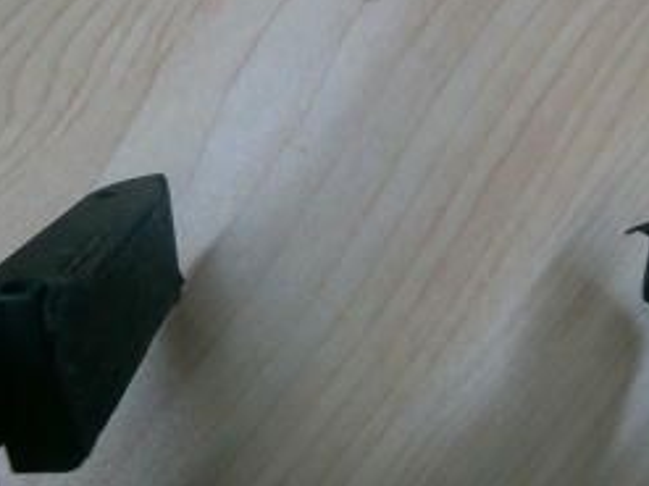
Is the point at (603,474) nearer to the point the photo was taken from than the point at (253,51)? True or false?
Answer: true
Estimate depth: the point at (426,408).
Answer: approx. 9.8 cm
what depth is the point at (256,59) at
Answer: approx. 12.1 cm
